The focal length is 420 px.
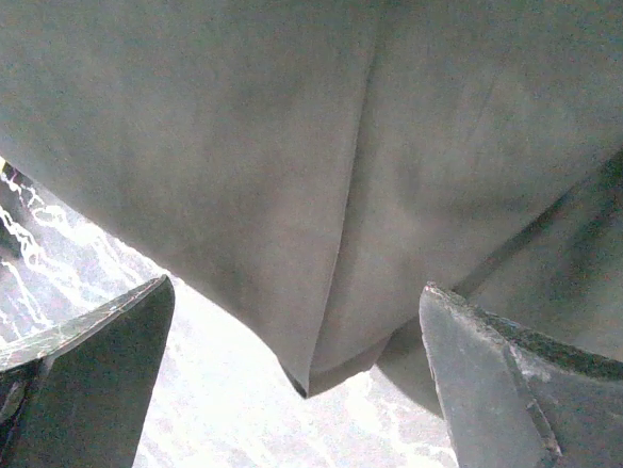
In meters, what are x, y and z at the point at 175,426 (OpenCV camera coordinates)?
(-0.118, 0.166, 0.353)

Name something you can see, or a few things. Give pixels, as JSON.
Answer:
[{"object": "black shirt", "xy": [317, 171]}]

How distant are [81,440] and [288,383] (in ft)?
0.765

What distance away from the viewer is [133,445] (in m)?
0.113

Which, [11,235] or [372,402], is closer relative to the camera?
[372,402]

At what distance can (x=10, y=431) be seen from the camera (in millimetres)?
65

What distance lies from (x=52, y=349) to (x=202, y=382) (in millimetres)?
275

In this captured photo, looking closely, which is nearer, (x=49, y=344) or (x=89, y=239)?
(x=49, y=344)

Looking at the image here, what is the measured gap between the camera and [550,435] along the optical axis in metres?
0.071

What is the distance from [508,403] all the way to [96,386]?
3.50 inches

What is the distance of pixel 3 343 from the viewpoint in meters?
0.422

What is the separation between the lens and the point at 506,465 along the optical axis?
0.086 meters

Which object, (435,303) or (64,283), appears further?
(64,283)

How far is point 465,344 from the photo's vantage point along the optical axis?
0.106 metres

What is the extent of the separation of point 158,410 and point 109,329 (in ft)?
0.995

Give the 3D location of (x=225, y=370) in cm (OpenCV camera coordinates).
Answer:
(-6.8, 10.7, 32.6)

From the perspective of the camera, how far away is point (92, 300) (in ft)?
1.204

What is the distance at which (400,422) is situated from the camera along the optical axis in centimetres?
28.1
